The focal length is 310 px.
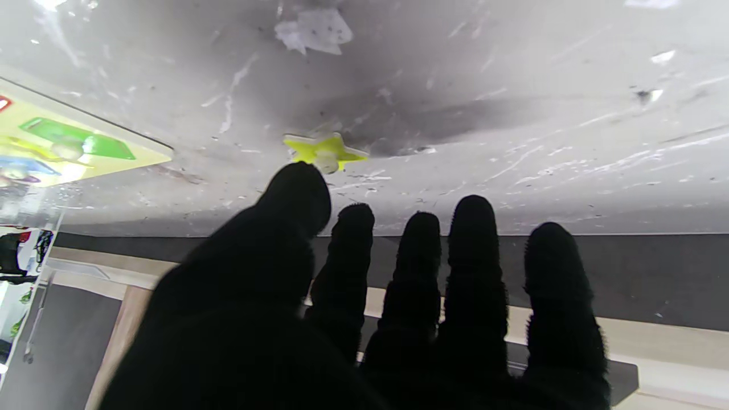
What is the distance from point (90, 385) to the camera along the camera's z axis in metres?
0.672

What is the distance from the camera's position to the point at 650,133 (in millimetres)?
129

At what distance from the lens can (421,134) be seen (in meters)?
0.145

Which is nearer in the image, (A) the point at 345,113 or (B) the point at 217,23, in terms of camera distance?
(B) the point at 217,23

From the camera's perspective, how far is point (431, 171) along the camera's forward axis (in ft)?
0.620

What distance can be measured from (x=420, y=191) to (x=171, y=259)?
25.07 inches

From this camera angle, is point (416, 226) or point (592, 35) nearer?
point (592, 35)

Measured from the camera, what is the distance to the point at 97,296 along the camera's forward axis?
72.5cm

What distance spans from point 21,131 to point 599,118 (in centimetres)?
27.9

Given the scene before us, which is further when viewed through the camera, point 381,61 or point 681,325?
point 681,325

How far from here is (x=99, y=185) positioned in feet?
0.956

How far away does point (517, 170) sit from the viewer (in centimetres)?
17.8

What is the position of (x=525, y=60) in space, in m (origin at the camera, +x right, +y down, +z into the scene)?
(0.048, -0.043, 0.094)

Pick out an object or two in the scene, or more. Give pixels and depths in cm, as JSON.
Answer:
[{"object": "star", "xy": [324, 154], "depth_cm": 17.1}, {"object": "white paper scrap", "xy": [315, 31], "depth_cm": 8.9}]

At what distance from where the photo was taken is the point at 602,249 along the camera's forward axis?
319 millimetres

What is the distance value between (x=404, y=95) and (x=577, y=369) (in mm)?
109

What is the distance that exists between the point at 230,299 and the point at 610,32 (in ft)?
0.369

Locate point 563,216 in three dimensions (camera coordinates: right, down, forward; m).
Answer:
(0.168, 0.013, 0.266)
